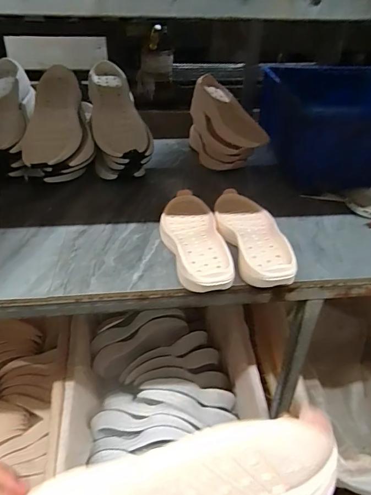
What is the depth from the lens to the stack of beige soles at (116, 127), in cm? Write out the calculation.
Edges: (104, 59), (115, 179)
Real size parallel to the image plane ≈ 27.6 cm
Size in the image = sqrt((115 - 104)^2 + (179 - 59)^2) = 121 px
Focal length ≈ 370 px
Depth = focal length * real size / size in the image = 370 * 27.6 / 121 = 84.4 cm
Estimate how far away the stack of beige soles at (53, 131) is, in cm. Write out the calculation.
Edges: (48, 68), (74, 179)
Real size parallel to the image plane ≈ 25.7 cm
Size in the image = sqrt((74 - 48)^2 + (179 - 68)^2) = 114 px
Depth = focal length * real size / size in the image = 370 * 25.7 / 114 = 83.4 cm
